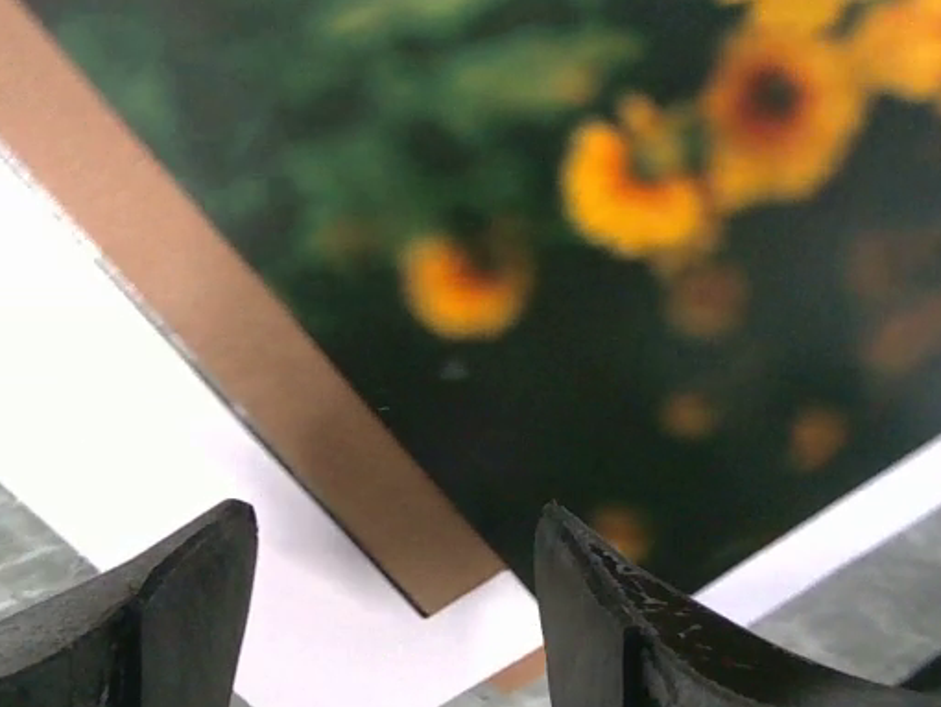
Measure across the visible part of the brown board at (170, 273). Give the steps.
True size ≈ 2.1 cm
Endpoints: (140, 301), (219, 231)
Size in pixels = √((219 − 140)² + (301 − 231)²) = 106 px
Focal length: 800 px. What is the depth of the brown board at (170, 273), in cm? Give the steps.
Depth = focal length × true size / size in pixels = 800 × 2.1 / 106 = 15.8 cm
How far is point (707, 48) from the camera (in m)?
0.146
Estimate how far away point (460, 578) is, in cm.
19.2
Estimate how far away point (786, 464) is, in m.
0.185
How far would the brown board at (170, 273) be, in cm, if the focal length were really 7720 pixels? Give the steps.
Depth = focal length × true size / size in pixels = 7720 × 2.1 / 106 = 152.9 cm
